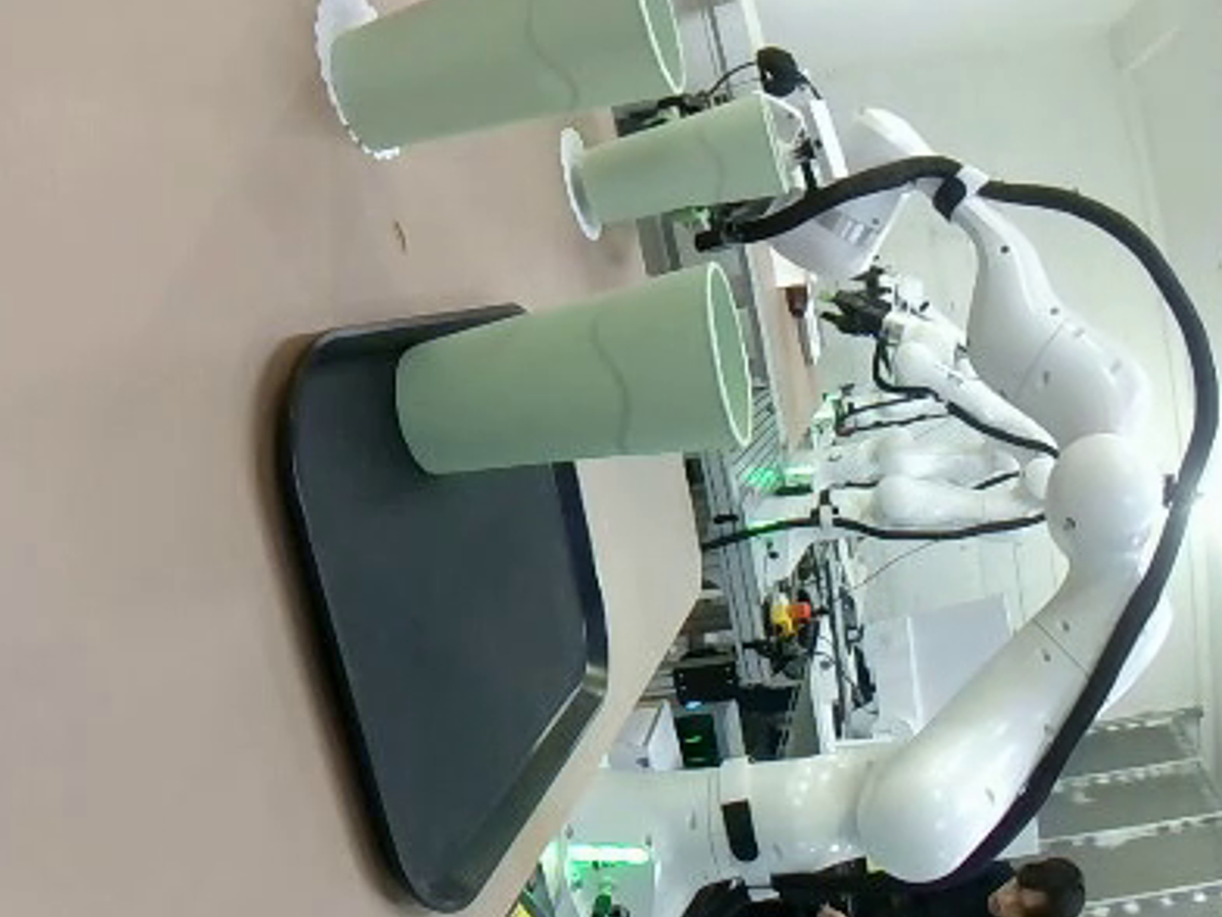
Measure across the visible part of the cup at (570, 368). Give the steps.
True size: about 6.7 cm
Edges: (564, 310), (580, 456)
Size in pixels = sqrt((580 - 564)^2 + (456 - 310)^2) = 147 px
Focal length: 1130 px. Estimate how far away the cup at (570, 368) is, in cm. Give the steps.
Depth = focal length * true size / size in pixels = 1130 * 6.7 / 147 = 51.5 cm
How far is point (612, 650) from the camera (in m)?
0.822
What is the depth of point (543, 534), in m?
0.709
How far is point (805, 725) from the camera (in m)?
2.578
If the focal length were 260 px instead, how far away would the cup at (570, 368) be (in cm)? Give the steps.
Depth = focal length * true size / size in pixels = 260 * 6.7 / 147 = 11.9 cm
